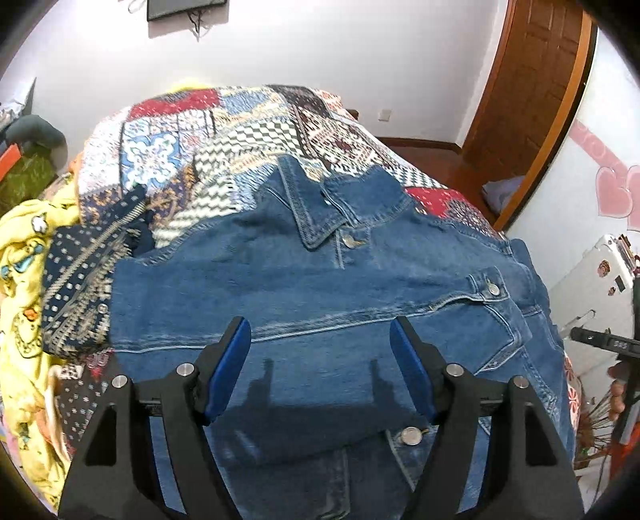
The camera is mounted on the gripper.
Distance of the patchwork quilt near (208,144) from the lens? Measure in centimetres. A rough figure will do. Its depth is about 38 centimetres.
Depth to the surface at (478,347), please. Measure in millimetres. I'd estimate 196 millimetres.
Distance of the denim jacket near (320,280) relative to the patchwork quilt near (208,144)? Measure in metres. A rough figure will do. Close to 0.34 metres.
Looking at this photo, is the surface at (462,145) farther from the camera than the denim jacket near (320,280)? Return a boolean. true
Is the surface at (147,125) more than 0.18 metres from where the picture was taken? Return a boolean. true
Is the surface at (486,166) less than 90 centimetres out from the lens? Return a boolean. false
